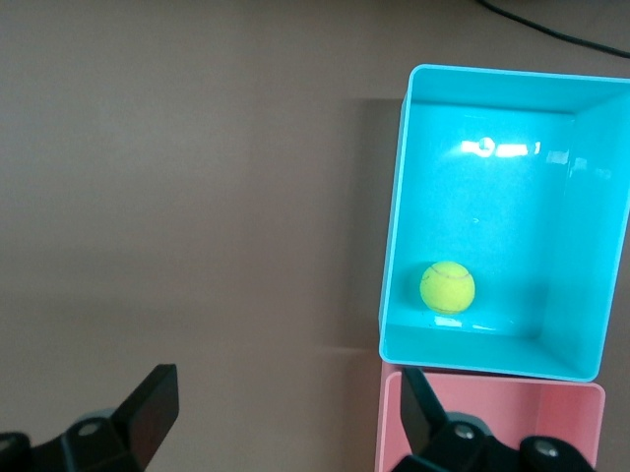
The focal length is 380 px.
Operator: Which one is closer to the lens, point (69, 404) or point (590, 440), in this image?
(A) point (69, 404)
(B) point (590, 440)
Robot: B
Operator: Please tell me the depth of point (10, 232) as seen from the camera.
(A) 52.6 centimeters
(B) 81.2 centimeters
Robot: A
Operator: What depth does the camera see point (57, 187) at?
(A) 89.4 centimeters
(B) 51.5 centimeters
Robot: B
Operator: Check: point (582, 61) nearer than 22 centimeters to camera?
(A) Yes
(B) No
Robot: B
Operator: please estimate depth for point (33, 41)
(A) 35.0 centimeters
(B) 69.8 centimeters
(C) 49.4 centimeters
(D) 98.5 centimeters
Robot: C
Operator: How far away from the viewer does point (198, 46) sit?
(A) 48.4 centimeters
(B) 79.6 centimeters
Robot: A
